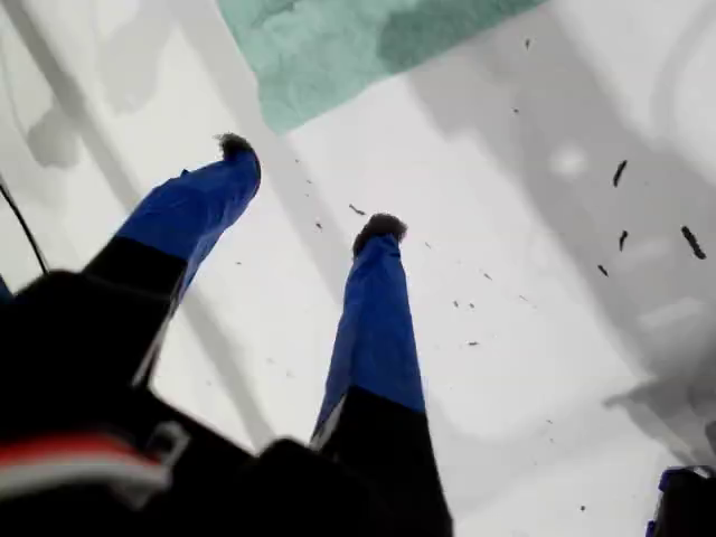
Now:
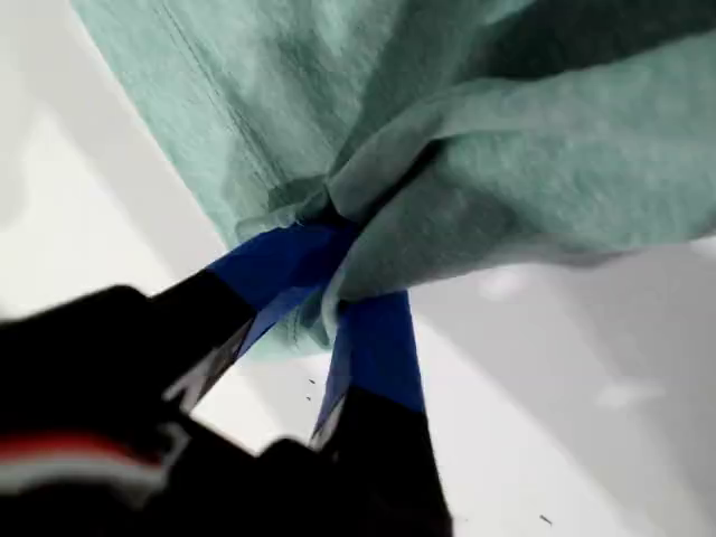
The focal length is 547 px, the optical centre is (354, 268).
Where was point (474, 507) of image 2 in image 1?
[426, 249]
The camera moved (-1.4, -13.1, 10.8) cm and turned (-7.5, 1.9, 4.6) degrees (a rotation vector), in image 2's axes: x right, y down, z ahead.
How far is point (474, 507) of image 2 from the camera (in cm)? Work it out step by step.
Same point in image 1: (426, 249)
Lens distortion: small
With the camera's turn undone = (426, 249) rotated by (7.5, -1.9, -4.6) degrees = (404, 172)
Parallax in y = 172 - 507 = -335 px
Pixels from centre = 172 - 268 = -96 px
Depth = (focal length * move down - pixels from centre * move ahead) / parallax = (547 * (-13.1) - (-96) * 10.8) / (-335) = (-7165.7 - (-1036.8)) / (-335) = -6128.9 / (-335) = 18.3 cm
